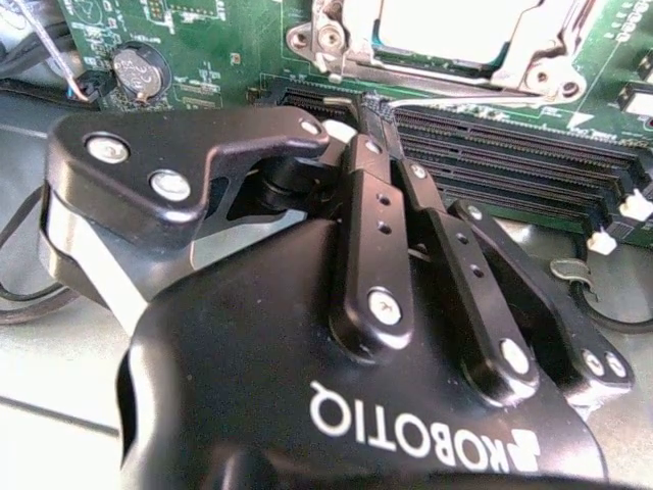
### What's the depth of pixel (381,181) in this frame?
Roughly 9.7cm.

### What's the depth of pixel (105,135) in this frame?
Roughly 7.0cm.

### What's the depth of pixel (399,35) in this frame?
Roughly 12.7cm.

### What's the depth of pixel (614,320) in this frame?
Roughly 15.9cm.

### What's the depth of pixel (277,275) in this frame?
Roughly 6.7cm.

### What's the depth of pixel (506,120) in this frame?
Roughly 14.9cm.

